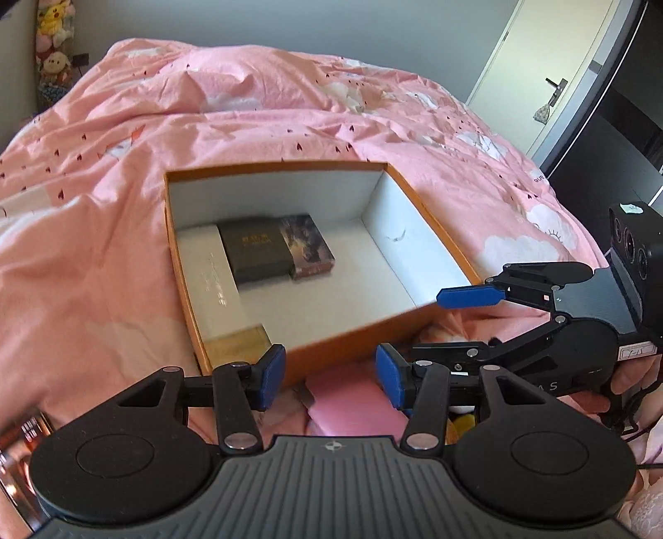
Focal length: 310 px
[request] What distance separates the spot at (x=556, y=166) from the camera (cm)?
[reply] 171.6 cm
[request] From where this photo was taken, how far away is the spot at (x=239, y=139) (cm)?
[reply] 45.5 cm
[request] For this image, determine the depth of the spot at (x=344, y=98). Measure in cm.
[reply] 74.6 cm
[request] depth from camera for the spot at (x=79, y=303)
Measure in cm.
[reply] 21.0 cm
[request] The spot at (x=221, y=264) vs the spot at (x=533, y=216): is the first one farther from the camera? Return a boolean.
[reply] false
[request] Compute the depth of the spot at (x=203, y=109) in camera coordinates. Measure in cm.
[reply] 56.0 cm
